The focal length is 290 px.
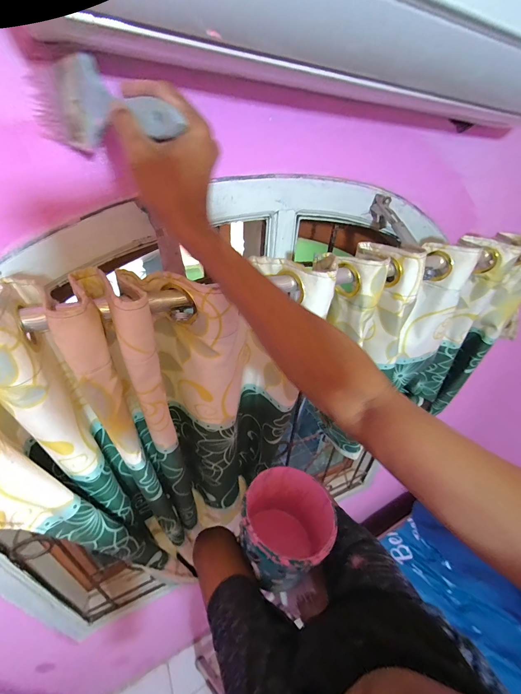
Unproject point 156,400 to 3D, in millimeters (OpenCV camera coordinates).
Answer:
(-128, 66, 351)

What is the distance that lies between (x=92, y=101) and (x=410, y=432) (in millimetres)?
406

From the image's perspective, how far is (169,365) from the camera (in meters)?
0.42

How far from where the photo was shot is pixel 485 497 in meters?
0.19

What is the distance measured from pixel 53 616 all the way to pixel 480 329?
1437 millimetres

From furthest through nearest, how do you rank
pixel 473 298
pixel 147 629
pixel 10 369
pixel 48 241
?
pixel 147 629
pixel 473 298
pixel 48 241
pixel 10 369

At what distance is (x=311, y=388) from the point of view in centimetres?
28.7

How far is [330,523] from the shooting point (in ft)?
1.75

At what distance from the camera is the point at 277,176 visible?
1.402 feet

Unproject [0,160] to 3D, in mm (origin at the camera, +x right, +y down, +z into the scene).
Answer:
(-268, -192, 295)

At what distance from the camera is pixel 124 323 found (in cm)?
27.1

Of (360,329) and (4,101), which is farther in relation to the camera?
(360,329)

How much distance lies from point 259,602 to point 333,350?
18.54 inches

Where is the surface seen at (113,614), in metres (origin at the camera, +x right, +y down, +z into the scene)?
(-0.540, 0.986, 1.053)

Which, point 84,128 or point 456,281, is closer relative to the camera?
point 84,128

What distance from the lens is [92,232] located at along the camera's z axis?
0.37 meters

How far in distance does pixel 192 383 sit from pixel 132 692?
222.7cm

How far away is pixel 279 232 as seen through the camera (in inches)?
18.98

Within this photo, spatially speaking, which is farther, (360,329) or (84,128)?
(360,329)

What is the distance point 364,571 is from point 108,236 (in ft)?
2.18

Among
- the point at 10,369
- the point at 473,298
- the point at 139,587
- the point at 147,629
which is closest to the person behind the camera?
the point at 10,369

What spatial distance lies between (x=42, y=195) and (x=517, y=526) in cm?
51.7

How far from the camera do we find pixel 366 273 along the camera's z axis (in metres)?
0.40
